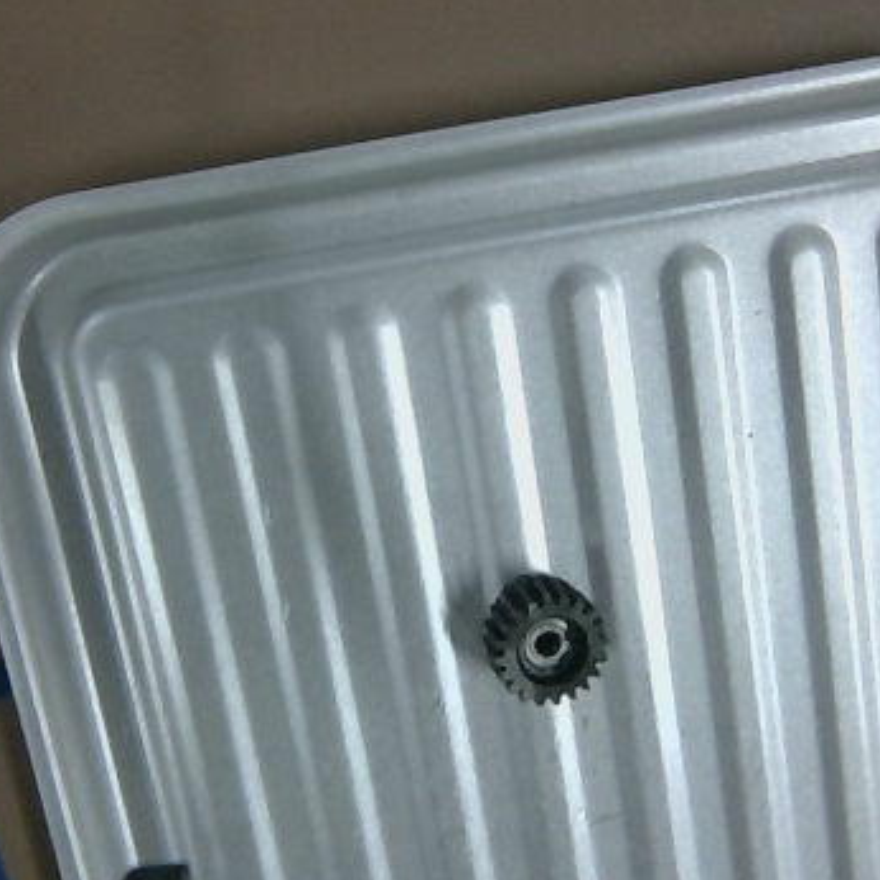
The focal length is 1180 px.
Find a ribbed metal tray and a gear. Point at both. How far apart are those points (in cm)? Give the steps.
Ribbed metal tray: at (743, 357), depth ≈ 21.8 cm
Gear: at (545, 629), depth ≈ 21.6 cm
Gap across the image ≈ 6.2 cm
Depth gap = 21.8 − 21.6 = 0.2 cm
Distance = √(gap across the image² + depth gap²) = √(6.2² + 0.2²) = 6.2 cm
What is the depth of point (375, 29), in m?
0.202
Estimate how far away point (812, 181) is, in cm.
21.3
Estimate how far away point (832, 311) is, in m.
0.218
